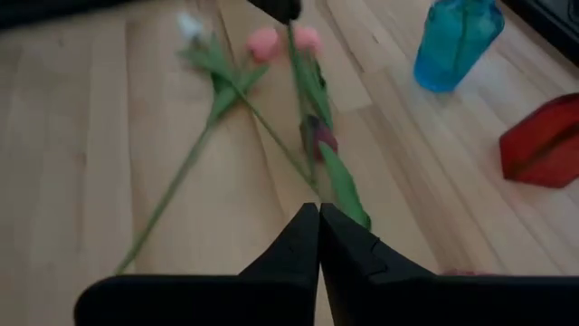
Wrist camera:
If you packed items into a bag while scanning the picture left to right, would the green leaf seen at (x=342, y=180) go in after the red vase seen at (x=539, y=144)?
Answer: No.
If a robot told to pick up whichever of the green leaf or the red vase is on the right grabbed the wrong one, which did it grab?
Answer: The green leaf.
